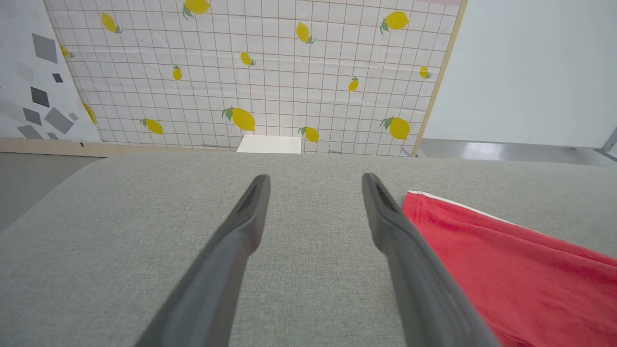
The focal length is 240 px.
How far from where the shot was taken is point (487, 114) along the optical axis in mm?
1051

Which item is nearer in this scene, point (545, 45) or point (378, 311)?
point (378, 311)

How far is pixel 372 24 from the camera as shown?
69.6 centimetres

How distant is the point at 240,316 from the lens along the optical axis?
17.6 cm

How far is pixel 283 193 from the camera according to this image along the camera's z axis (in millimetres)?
297

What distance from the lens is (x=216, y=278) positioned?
0.204ft

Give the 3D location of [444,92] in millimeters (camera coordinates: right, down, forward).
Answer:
(586, -307, 993)

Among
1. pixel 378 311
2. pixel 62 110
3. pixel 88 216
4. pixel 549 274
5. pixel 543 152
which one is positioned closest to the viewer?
pixel 378 311

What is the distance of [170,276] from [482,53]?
120.8 cm

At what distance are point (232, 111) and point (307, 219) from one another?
0.681 meters

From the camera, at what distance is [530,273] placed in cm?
21.2

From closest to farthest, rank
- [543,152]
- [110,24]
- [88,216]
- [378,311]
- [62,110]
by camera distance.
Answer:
[378,311] < [88,216] < [110,24] < [62,110] < [543,152]

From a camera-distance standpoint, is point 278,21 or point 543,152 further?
point 543,152

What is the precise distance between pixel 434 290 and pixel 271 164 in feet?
1.048

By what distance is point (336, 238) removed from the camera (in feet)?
0.790

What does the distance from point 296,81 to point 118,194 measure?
62.0 centimetres

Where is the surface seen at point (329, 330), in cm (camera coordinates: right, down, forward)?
(1.7, 12.4, 17.1)

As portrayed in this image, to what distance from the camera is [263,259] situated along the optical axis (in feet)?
0.712

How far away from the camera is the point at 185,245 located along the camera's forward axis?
0.228 metres

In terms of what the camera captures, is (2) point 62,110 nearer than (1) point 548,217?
No

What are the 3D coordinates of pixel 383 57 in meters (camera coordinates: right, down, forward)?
(0.246, -0.342, 0.746)

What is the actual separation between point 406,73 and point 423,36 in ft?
0.382

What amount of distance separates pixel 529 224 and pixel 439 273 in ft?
1.042
